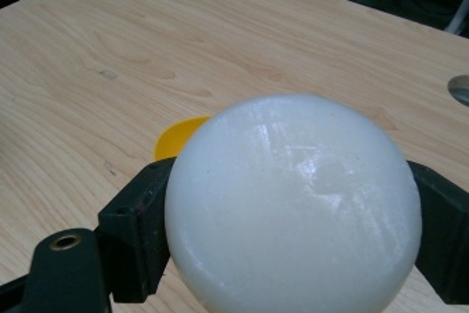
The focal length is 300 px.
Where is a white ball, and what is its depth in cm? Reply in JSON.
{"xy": [293, 218], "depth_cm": 6.7}
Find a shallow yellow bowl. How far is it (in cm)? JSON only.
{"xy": [172, 140], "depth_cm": 19.8}
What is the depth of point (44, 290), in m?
0.052
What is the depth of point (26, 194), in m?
0.238
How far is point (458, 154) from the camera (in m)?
0.248
